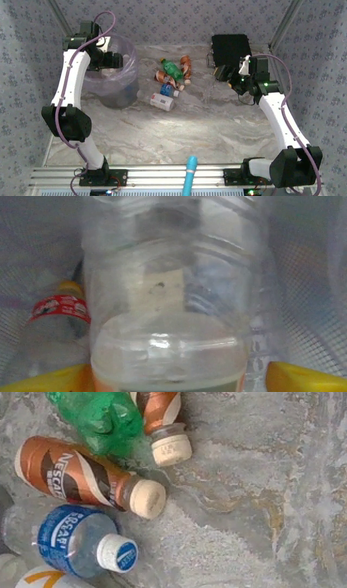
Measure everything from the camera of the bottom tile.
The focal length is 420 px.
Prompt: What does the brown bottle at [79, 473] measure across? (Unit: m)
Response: Roughly 0.046 meters.

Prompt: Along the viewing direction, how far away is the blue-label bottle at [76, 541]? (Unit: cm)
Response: The blue-label bottle at [76, 541] sits about 36.2 centimeters away.

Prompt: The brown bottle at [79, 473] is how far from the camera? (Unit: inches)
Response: Looks like 15.0 inches.

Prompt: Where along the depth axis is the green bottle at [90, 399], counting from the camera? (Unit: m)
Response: Maybe 0.375 meters.

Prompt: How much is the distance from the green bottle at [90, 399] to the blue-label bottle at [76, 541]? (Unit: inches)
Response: Estimated: 5.0 inches.

